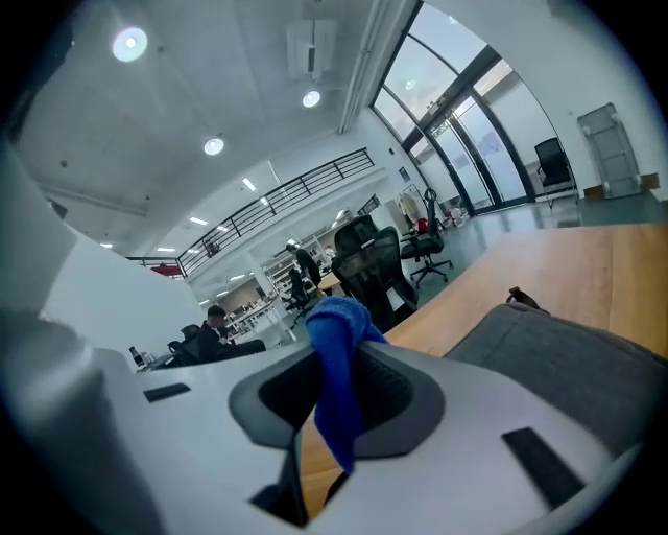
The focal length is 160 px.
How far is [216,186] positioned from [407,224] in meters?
6.609

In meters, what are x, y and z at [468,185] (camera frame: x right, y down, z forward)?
(3.185, -1.841, 2.902)

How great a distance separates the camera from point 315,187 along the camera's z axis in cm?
472.0

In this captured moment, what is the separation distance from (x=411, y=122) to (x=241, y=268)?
6.796m

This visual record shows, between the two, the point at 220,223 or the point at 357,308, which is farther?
the point at 220,223

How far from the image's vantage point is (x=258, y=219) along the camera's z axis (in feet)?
15.226

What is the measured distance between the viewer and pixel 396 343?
40.3cm

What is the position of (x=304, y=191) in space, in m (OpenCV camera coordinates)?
(-0.985, -2.228, 4.700)

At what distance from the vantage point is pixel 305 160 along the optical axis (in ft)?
15.444

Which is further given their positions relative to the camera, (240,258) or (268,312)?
(240,258)

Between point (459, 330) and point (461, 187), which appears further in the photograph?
point (461, 187)

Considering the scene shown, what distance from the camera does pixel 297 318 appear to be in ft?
12.181

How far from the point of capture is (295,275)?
3.497m

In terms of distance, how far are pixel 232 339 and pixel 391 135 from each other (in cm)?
618.9

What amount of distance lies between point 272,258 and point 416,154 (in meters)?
5.674

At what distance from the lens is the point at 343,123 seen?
4.297 m

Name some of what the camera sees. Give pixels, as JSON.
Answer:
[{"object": "blue cloth", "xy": [336, 392]}]

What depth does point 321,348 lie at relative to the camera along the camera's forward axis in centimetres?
9.0
